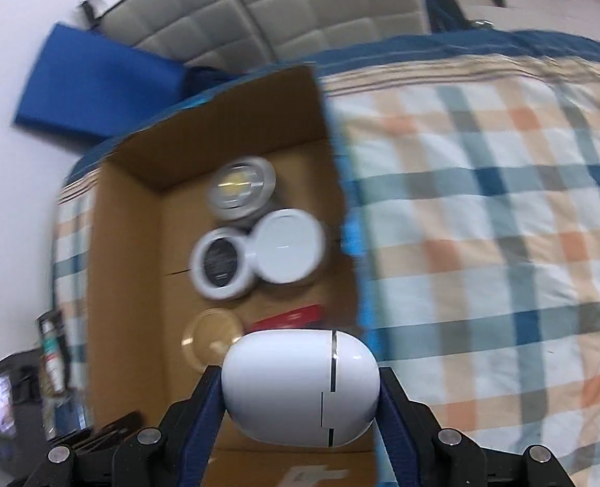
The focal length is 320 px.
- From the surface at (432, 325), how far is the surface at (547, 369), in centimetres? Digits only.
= 12.3
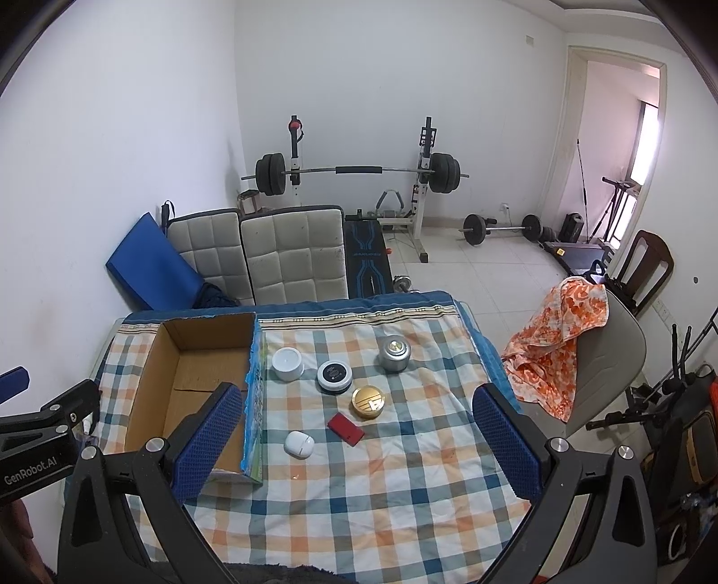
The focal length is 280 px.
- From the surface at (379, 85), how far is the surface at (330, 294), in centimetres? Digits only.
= 173.1
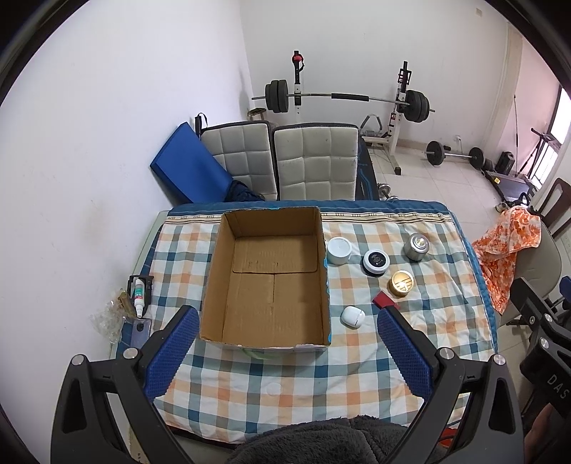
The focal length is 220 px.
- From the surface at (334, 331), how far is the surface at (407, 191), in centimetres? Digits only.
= 176.1
